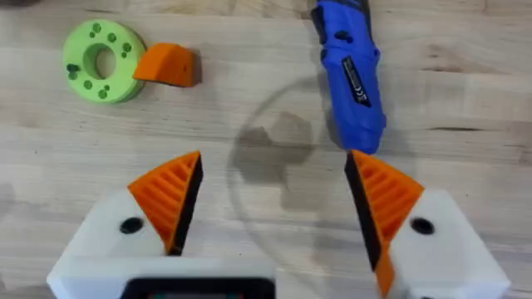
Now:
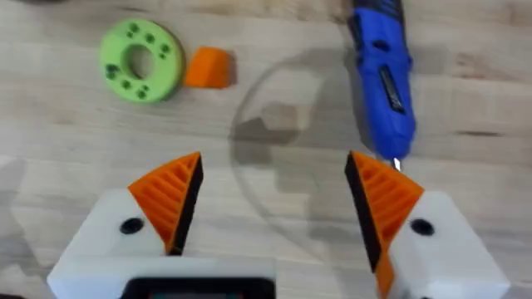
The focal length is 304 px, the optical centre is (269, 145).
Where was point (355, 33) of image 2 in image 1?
[318, 26]
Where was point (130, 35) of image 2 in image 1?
[93, 35]
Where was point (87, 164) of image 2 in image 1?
[53, 168]
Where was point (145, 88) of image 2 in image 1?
[107, 88]
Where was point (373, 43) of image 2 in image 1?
[336, 35]
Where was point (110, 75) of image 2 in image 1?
[72, 75]
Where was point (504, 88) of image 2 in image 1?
[480, 81]
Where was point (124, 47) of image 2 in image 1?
[86, 47]
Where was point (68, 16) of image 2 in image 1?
[34, 18]
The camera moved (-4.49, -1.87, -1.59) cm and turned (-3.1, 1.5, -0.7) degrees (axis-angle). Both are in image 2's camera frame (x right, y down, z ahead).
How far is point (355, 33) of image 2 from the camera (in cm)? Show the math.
Match in image 1: (318, 26)
Lens distortion: small
Corrected for the turn = (318, 26) rotated by (3.1, -1.5, 0.7) degrees = (312, 8)
Parallax in x = 312 − 355 = -43 px
Pixels from centre = 312 − 269 = 43 px
Depth = (focal length × move right − pixels from centre × move ahead) ÷ parallax = (304 × (-4.49) − 43 × (-1.59)) ÷ (-43) = (-1364.96 − (-68.37)) ÷ (-43) = -1296.59 ÷ (-43) = 30.2 cm
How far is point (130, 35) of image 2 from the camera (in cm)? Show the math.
Match in image 1: (93, 35)
Lens distortion: small
Corrected for the turn = (93, 35) rotated by (3.1, -1.5, 0.7) degrees = (80, 12)
Parallax in x = 80 − 130 = -50 px
Pixels from centre = 80 − 269 = -189 px
Depth = (focal length × move right − pixels from centre × move ahead) ÷ parallax = (304 × (-4.49) − (-189) × (-1.59)) ÷ (-50) = (-1364.96 − 300.51) ÷ (-50) = -1665.47 ÷ (-50) = 33.3 cm
